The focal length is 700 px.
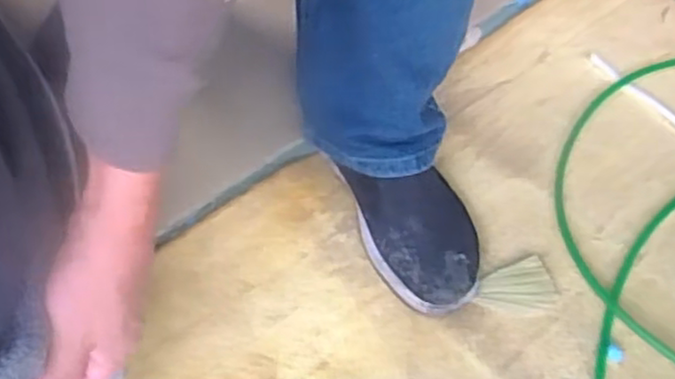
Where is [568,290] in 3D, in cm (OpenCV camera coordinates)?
(22.2, 9.7, 66.9)

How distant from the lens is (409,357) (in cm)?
63.1

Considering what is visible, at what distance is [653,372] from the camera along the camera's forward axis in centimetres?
61.1

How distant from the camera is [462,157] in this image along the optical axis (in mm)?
787

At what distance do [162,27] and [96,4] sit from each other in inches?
1.42

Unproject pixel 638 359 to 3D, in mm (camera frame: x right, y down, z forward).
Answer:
(269, 152, 618)

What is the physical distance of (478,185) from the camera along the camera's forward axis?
0.761 metres

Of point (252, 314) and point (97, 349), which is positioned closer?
point (97, 349)

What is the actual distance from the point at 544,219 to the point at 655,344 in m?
0.165

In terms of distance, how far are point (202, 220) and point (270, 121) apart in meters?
0.126

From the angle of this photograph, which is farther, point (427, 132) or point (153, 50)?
point (427, 132)

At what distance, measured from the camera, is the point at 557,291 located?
2.173ft

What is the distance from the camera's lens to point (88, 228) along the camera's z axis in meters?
0.428

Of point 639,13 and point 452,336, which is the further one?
point 639,13

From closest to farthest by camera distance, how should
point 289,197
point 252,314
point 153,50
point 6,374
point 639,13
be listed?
point 153,50
point 6,374
point 252,314
point 289,197
point 639,13

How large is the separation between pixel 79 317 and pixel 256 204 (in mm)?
300

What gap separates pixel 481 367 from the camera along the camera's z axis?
0.626 metres

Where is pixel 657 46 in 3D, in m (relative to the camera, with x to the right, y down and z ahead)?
(0.445, -0.199, 0.954)

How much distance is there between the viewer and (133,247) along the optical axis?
43.4 cm

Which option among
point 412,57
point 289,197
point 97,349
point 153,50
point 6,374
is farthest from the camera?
point 289,197

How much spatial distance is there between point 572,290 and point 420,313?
0.150 metres

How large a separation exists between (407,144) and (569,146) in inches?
8.83

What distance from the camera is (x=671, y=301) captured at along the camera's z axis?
668mm
